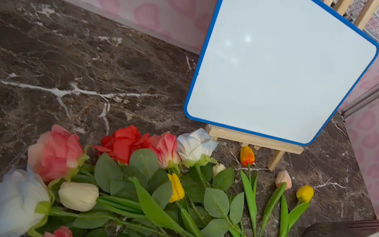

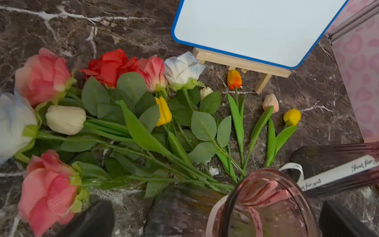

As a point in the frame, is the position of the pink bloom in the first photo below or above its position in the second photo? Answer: below
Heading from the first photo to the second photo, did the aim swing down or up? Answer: down
